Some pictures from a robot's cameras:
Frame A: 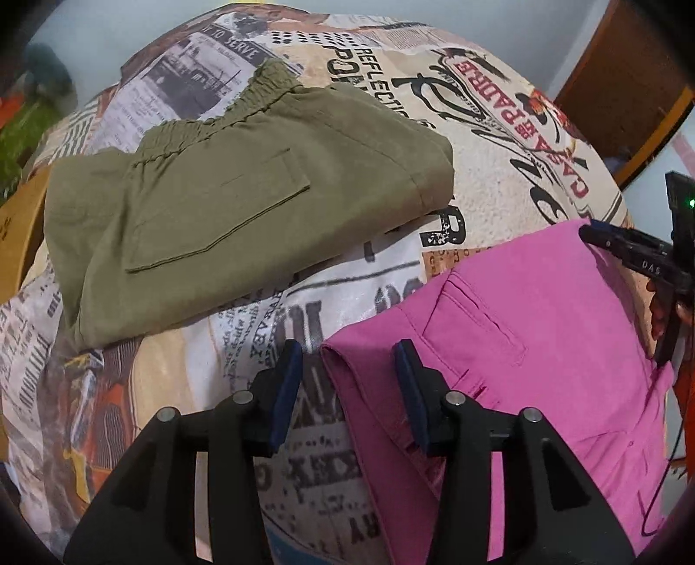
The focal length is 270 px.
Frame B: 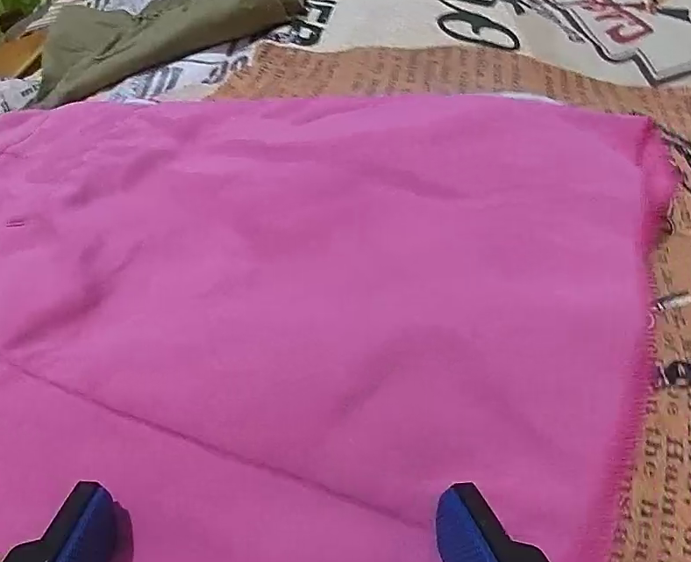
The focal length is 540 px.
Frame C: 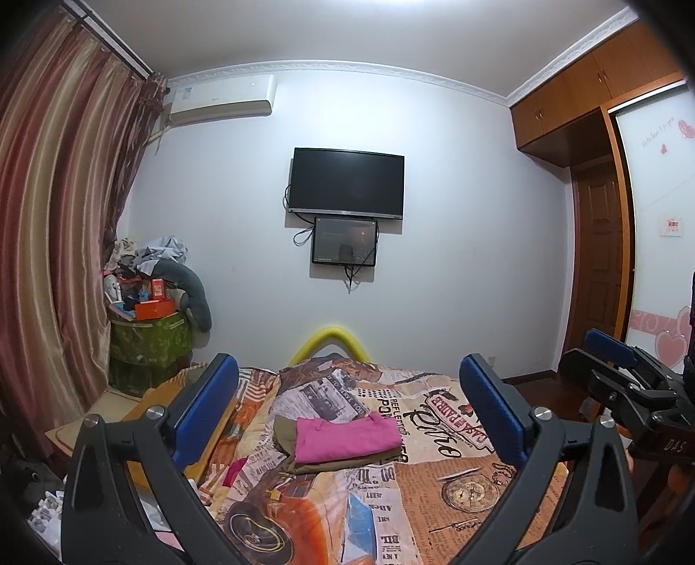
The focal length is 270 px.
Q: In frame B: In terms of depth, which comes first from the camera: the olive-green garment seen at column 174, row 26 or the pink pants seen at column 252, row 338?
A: the pink pants
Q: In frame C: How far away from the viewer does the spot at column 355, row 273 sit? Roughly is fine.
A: around 172 cm
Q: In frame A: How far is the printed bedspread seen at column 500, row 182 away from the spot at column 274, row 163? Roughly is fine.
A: around 17 cm
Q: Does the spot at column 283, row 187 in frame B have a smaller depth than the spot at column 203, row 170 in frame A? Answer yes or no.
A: no
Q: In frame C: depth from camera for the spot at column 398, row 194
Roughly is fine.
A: around 164 cm
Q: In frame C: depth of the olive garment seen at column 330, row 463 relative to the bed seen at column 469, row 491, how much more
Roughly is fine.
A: around 12 cm
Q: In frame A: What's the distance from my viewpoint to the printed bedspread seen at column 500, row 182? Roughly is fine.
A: around 18 cm
